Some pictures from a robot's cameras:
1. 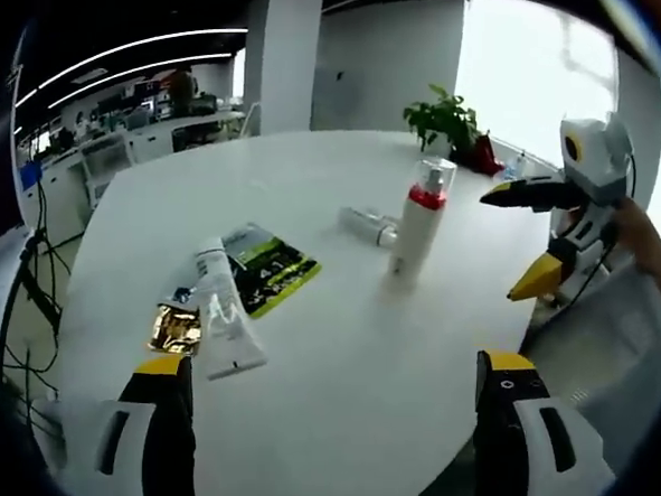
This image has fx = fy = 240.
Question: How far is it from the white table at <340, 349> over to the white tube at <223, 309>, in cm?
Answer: 12.9 centimeters

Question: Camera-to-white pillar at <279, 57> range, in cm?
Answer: 208.1 centimeters

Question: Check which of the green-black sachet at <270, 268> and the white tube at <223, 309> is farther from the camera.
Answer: the green-black sachet

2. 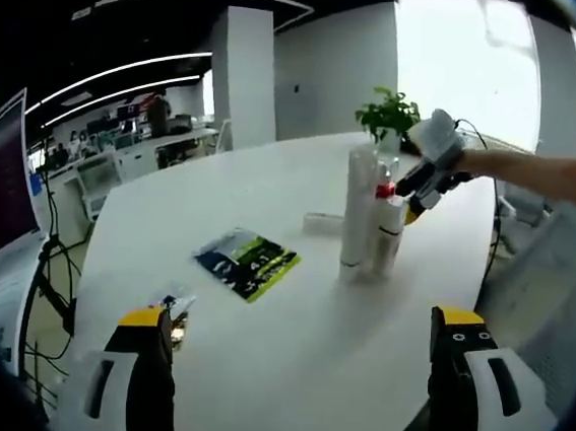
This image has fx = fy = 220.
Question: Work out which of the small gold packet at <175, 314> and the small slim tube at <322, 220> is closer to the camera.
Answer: the small gold packet

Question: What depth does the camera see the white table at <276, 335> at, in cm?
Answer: 22.6 centimeters

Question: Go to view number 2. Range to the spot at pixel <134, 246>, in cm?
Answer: 38.2 centimeters

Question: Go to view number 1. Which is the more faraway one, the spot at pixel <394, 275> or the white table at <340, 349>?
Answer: the spot at pixel <394, 275>

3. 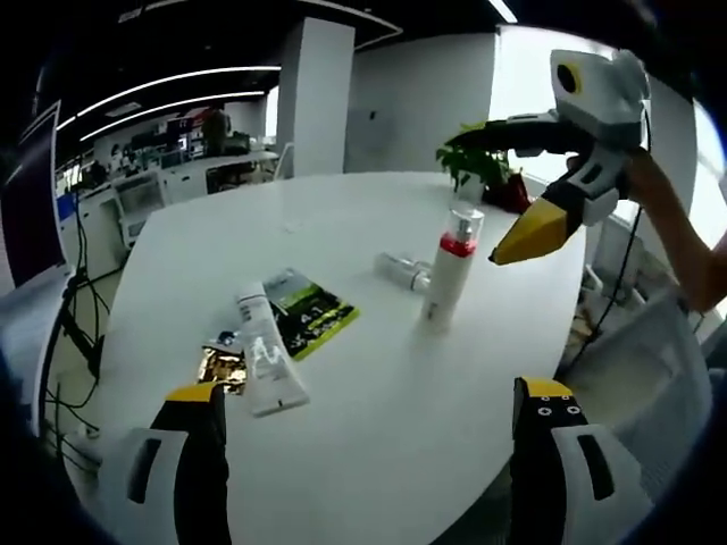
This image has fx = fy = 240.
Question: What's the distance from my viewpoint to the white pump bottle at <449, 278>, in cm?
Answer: 27.4 centimeters

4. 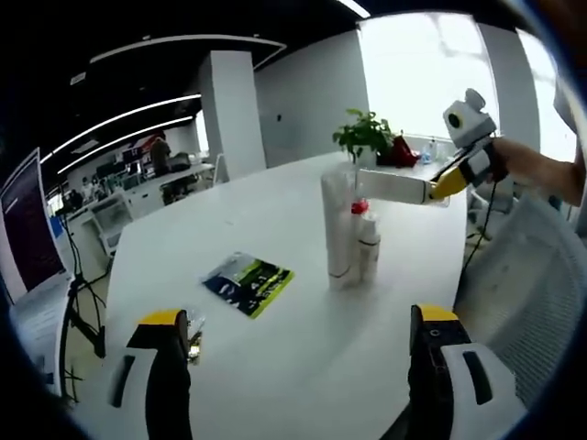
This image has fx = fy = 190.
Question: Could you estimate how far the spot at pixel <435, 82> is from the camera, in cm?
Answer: 140.4 centimeters

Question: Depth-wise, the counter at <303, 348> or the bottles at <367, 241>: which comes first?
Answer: the counter

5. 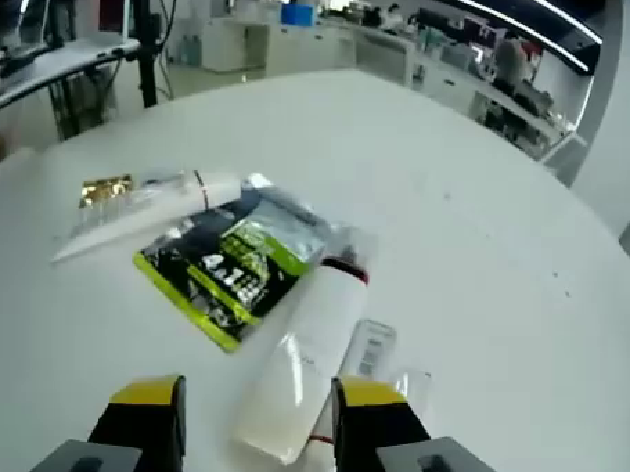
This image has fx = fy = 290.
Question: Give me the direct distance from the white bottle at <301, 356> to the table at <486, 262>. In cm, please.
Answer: 25.4 centimeters

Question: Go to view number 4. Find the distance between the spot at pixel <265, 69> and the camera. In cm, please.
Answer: 292.8 centimeters

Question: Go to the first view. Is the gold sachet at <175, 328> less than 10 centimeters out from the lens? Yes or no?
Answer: no

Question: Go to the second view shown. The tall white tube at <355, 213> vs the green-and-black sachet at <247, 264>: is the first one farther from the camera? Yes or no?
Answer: no

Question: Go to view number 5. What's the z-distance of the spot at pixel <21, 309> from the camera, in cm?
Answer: 14.3 centimeters

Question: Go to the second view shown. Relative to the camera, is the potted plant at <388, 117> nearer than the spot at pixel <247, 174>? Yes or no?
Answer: no

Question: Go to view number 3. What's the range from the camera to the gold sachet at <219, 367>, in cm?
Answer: 23.1 centimeters

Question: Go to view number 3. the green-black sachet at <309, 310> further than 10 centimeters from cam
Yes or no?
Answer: yes

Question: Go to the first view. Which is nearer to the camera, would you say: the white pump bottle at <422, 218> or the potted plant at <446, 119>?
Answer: the white pump bottle

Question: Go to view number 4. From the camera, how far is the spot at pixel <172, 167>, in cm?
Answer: 261.0 centimeters

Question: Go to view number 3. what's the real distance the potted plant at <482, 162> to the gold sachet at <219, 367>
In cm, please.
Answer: 113.6 centimeters

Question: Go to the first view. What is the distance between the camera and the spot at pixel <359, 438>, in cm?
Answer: 15.2 centimeters

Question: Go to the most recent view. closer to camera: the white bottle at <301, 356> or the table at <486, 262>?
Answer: the white bottle

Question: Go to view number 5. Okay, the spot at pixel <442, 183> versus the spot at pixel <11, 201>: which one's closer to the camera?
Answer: the spot at pixel <11, 201>

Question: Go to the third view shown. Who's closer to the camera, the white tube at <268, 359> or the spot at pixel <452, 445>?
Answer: the spot at pixel <452, 445>

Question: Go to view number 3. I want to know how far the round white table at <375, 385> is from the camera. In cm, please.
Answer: 24.5 centimeters

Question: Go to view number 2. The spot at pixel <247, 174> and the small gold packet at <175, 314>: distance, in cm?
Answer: 56.1 centimeters

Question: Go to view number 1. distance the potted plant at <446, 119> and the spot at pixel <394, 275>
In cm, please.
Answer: 92.1 centimeters

